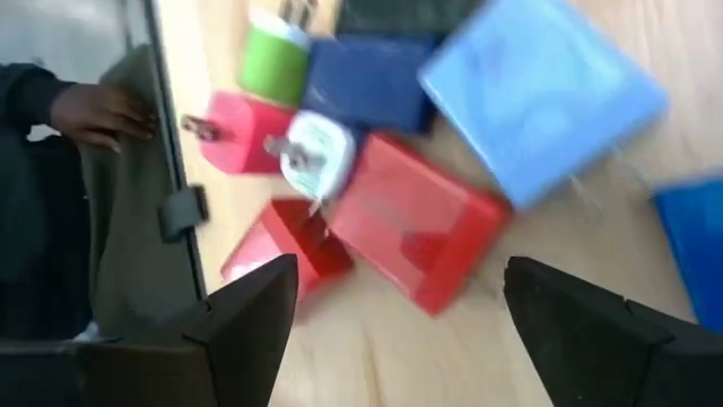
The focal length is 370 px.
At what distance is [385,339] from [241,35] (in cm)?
19.1

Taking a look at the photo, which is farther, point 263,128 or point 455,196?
point 263,128

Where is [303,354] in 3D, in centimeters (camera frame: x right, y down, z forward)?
(-3.3, 8.3, 20.0)

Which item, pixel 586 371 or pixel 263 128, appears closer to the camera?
pixel 586 371

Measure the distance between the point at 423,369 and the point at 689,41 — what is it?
0.15 metres

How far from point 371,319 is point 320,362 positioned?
0.04 meters

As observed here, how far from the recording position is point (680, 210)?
99 mm

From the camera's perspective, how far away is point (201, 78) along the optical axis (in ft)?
0.79

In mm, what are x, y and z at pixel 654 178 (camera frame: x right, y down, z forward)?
(91, -8, 111)

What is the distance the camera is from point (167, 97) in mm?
265

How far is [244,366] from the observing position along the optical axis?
0.07 meters

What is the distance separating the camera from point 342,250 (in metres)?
0.18

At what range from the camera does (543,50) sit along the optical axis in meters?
0.10

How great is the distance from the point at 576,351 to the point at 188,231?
0.808 ft

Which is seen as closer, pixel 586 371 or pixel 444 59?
pixel 586 371

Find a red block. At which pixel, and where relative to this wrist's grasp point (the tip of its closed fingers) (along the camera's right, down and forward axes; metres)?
(412, 239), offset (0.007, -0.006, 0.022)

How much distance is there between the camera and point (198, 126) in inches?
6.29

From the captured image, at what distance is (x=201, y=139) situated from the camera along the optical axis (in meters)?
0.16
